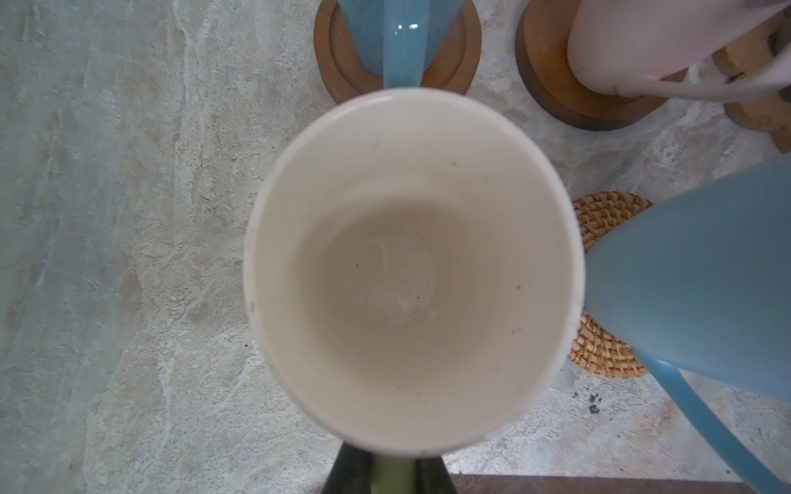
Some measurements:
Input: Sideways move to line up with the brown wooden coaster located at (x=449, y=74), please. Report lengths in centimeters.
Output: 4.6 centimeters right
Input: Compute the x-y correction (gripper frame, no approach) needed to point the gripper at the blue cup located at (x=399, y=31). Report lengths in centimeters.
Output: 0.7 centimeters right; 11.1 centimeters up
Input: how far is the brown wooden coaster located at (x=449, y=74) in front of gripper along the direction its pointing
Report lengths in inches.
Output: Approx. 5.9 inches
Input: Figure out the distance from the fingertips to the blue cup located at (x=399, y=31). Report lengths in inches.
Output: Approx. 4.8 inches
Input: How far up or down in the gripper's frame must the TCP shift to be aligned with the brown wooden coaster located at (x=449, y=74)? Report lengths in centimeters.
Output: 10.9 centimeters up
